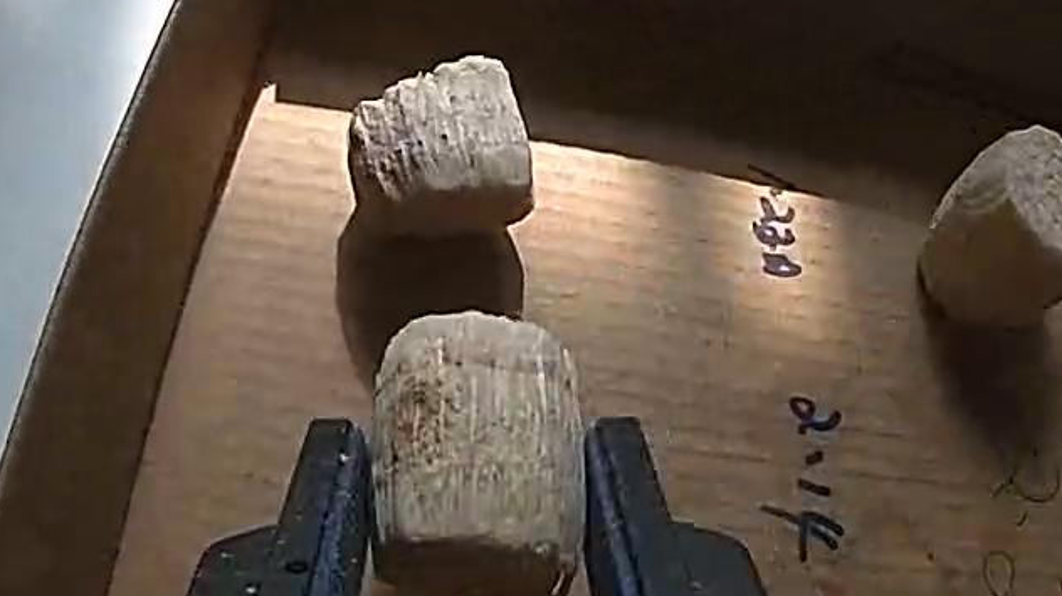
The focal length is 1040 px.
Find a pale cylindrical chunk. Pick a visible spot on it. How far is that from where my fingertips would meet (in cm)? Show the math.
Where the fingertips would meet: pixel (472, 446), depth ≈ 13.1 cm
Pale cylindrical chunk: pixel (474, 428), depth ≈ 10.8 cm
Forward = object depth - fingertip depth = 10.8 - 13.1 = -2.3 cm
Right of the fingertips ≈ 0.0 cm
Down from the fingertips ≈ -0.8 cm
Straight-line distance = √(forward² + right² + down²) = √((-2.3)² + 0.0² + (-0.8)²) = 2.4 cm
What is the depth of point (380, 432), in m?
0.113
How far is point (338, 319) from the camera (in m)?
0.160
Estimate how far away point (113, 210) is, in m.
0.133
